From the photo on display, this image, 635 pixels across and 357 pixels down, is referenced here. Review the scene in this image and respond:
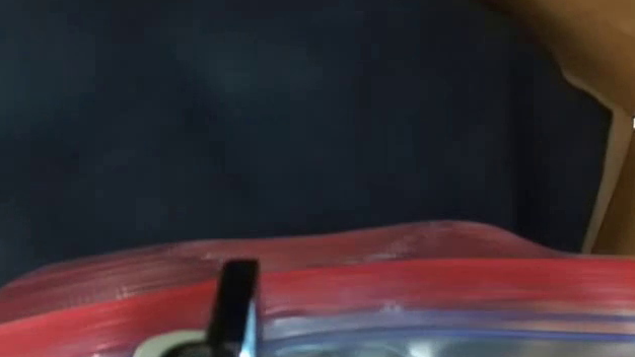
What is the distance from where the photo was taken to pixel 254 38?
0.632ft

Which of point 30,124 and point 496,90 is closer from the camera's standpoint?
point 30,124

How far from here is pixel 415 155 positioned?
214mm

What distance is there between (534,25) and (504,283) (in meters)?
0.110

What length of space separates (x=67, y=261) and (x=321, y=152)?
70 mm

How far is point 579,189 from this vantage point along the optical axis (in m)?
0.260

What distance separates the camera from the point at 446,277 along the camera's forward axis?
181 millimetres

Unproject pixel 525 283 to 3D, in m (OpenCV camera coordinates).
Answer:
(0.052, 0.026, 0.185)

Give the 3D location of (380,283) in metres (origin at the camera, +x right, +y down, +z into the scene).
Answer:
(0.015, 0.025, 0.178)

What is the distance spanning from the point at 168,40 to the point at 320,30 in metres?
0.042

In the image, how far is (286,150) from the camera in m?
0.195

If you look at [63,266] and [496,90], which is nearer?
[63,266]

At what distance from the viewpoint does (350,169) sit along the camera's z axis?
8.01 inches

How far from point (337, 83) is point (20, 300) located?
0.316 ft

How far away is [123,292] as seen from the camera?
17.0 cm

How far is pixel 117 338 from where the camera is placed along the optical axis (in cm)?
16.1

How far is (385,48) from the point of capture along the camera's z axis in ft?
0.693

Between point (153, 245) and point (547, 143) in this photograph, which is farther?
point (547, 143)

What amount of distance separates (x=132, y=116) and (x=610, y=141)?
180 mm

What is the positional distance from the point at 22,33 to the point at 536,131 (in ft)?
0.525

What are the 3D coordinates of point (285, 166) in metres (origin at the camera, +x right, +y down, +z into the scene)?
(-0.008, -0.003, 0.195)
